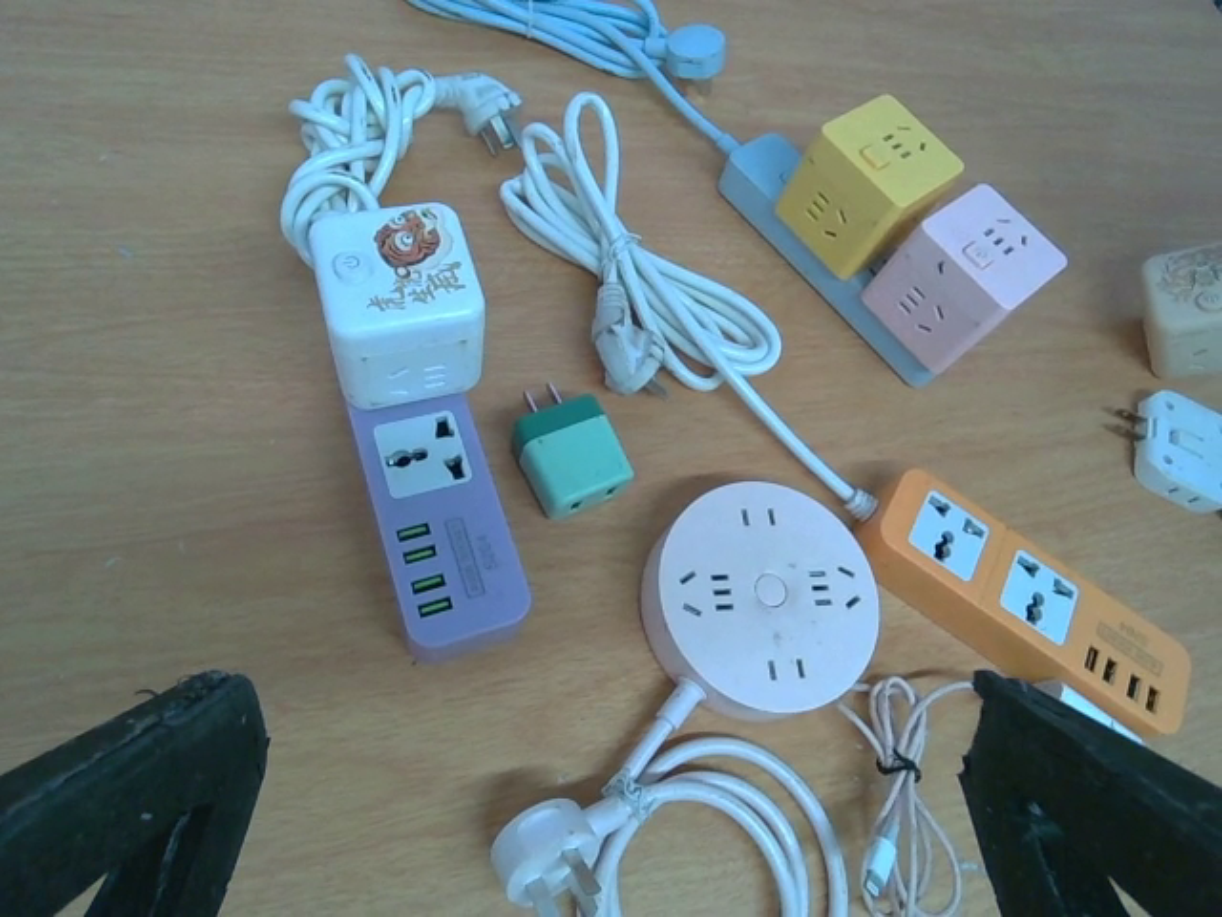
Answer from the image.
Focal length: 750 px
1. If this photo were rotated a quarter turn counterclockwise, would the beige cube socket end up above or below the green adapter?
Above.
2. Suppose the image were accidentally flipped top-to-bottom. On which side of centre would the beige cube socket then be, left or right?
Right.
